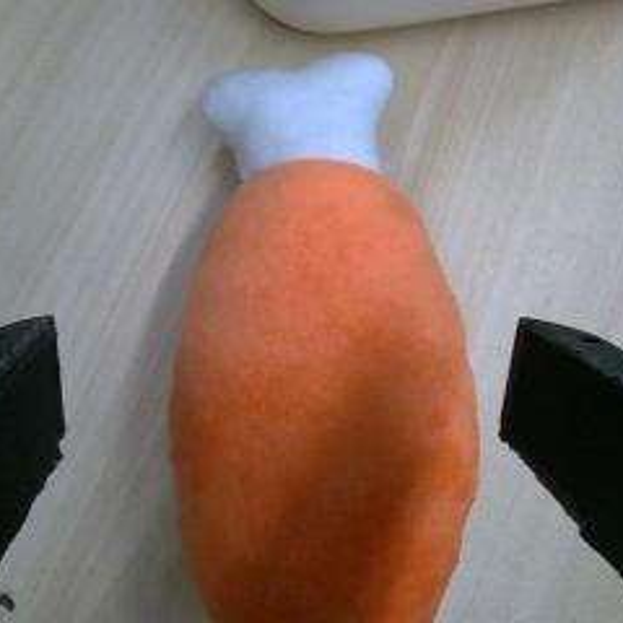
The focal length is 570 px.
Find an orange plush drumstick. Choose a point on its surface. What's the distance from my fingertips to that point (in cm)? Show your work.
Where the fingertips would meet: pixel (281, 349), depth ≈ 11.4 cm
Orange plush drumstick: pixel (325, 390), depth ≈ 12.1 cm
Ahead = object depth - fingertip depth = 12.1 - 11.4 = 0.7 cm
Right of the fingertips ≈ 1.0 cm
Down from the fingertips ≈ 0.9 cm
Total distance = √(ahead² + right² + down²) = √(0.7² + 1.0² + 0.9²) = 1.5 cm
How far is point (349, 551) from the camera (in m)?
0.116
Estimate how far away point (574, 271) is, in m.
0.177
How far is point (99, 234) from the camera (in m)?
0.177
